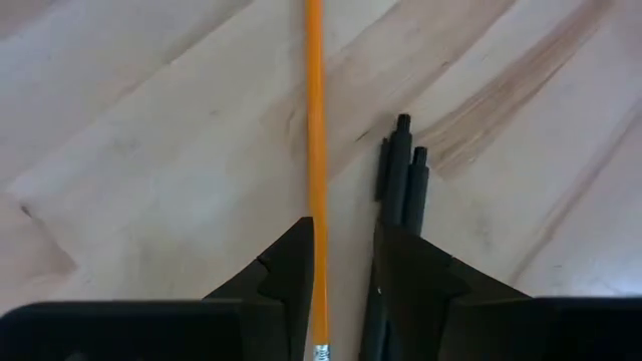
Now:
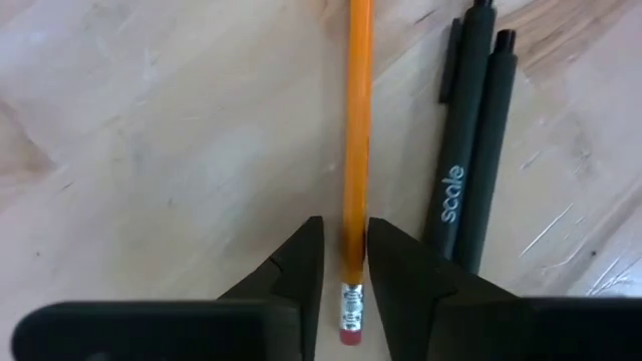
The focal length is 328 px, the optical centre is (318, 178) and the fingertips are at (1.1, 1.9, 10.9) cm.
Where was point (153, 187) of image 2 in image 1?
[156, 276]
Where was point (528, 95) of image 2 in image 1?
[441, 191]
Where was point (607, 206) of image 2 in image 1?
[506, 267]
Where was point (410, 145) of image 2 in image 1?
[354, 232]
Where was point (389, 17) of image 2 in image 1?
[337, 139]
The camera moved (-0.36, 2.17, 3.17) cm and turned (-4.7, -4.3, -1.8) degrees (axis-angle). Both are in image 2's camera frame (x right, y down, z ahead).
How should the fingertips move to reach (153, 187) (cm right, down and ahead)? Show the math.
Match in image 1: (156, 276)
Lens distortion: small
With the camera's turn undone = (156, 276) rotated by (4.7, 4.3, 1.8) degrees = (186, 240)
Disparity in y = 240 - 187 = 53 px
Pixels from centre = 240 - 178 = 62 px
Depth = (focal length * move down - pixels from centre * move ahead) / disparity = (328 * 2.17 - 62 * 3.17) / 53 = (711.76 - 196.54) / 53 = 515.22 / 53 = 9.7 cm
Right of the camera = (x - centre x) * depth / focal length = (153 - 318) * 9.7 / 328 = -4.9 cm
Down from the camera = (y - centre y) * depth / focal length = (187 - 178) * 9.7 / 328 = 0.3 cm
From the fingertips = (right, down, depth) - fingertips = (-4.9, 0.3, 9.7) - (1.1, 1.9, 10.9) = (-6.0, -1.6, -1.2) cm
Between the fingers? no
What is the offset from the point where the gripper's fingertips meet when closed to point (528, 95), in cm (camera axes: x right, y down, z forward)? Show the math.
Match in image 1: (441, 191)
Lens distortion: small
With the camera's turn undone = (441, 191) rotated by (4.7, 4.3, 1.8) degrees = (470, 168)
Disparity in y = 168 - 95 = 73 px
Pixels from centre = 168 - 178 = -10 px
Depth = (focal length * move down - pixels from centre * move ahead) / disparity = (328 * 2.17 - (-10) * 3.17) / 73 = (711.76 - (-31.7)) / 73 = 743.46 / 73 = 10.2 cm
Right of the camera = (x - centre x) * depth / focal length = (528 - 318) * 10.2 / 328 = 6.5 cm
Down from the camera = (y - centre y) * depth / focal length = (95 - 178) * 10.2 / 328 = -2.6 cm
From the fingertips = (right, down, depth) - fingertips = (6.5, -2.6, 10.2) - (1.1, 1.9, 10.9) = (5.4, -4.5, -0.7) cm
Between the fingers? no
